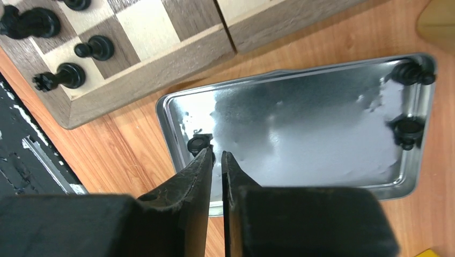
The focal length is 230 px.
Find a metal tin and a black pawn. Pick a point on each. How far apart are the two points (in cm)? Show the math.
Metal tin: pixel (299, 121), depth ≈ 18.1 cm
Black pawn: pixel (97, 49), depth ≈ 13.9 cm
Gap across the image ≈ 14.2 cm
Depth gap = 18.1 - 13.9 = 4.2 cm
Straight-line distance = sqrt(gap across the image^2 + depth gap^2) = sqrt(14.2^2 + 4.2^2) = 14.8 cm
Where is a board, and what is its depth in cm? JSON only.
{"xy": [166, 33], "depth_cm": 14.0}
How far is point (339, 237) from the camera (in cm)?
3.0
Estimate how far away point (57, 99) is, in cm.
16.5
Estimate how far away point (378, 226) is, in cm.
3.1
